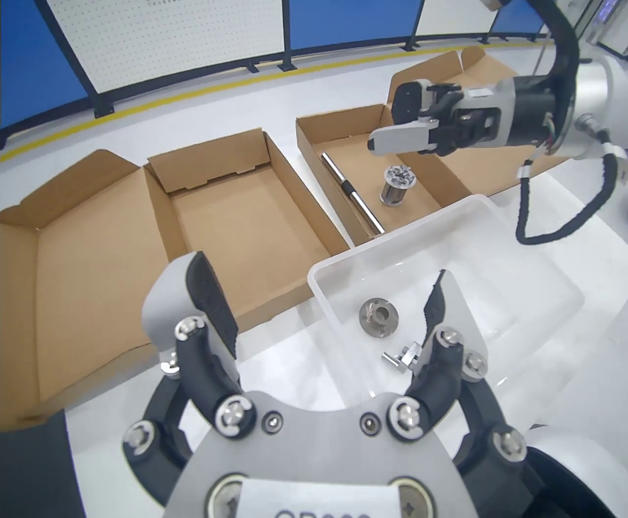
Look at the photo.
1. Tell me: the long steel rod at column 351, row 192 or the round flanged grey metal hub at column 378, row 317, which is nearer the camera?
The round flanged grey metal hub, by the look of it.
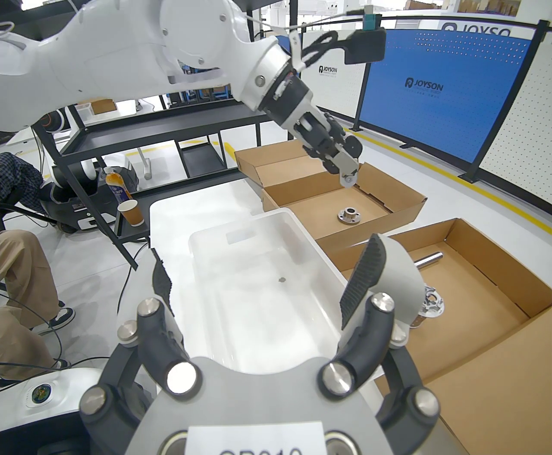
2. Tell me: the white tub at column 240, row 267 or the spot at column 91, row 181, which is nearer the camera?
The white tub at column 240, row 267, by the look of it.
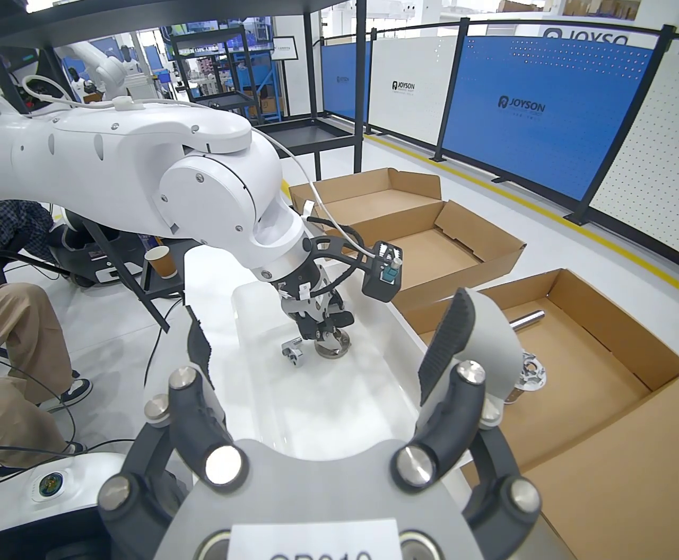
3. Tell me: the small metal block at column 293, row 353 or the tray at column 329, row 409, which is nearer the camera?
The tray, by the look of it.
